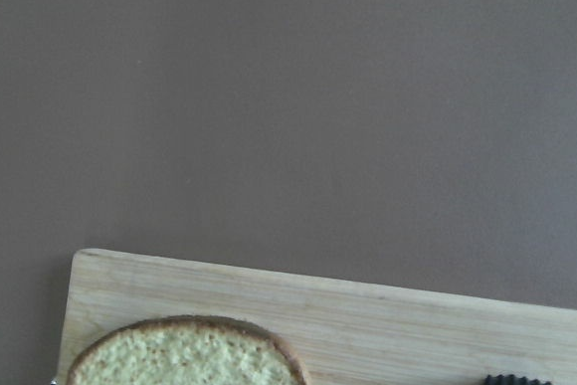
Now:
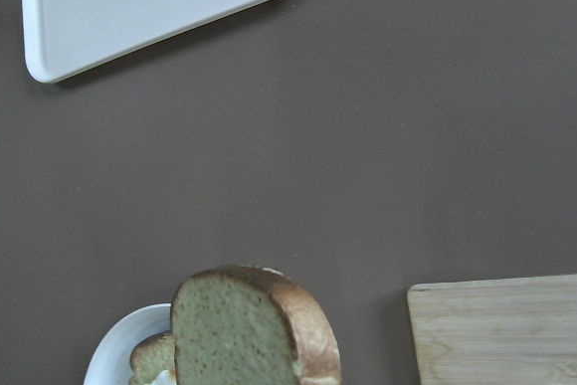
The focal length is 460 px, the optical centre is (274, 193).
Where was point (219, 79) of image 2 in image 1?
out of view
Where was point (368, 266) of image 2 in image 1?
[52, 216]
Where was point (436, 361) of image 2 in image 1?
[81, 341]
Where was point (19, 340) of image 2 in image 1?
out of view
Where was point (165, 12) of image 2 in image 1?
out of view
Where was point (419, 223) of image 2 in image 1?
[122, 178]
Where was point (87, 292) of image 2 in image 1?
out of view
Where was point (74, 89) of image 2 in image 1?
out of view
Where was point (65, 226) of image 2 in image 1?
out of view
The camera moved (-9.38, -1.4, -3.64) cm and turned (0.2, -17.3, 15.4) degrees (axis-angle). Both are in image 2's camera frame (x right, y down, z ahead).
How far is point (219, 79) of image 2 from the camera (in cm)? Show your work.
Match in image 1: out of view, so can't triangulate
Estimated depth ≈ 35.5 cm
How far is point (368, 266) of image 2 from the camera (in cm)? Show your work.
Match in image 1: (52, 216)
Lens distortion: small
With the camera's turn undone = (52, 216) rotated by (-0.2, 17.3, -15.4) degrees = (217, 251)
Shift in x = 217 - 368 = -151 px
Pixels from centre = 217 - 274 = -57 px
Depth = (focal length * move right - pixels from centre * move ahead) / shift = (460 * (-9.38) - (-57) * (-3.64)) / (-151) = (-4314.8 - 207.48) / (-151) = -4522.28 / (-151) = 29.9 cm
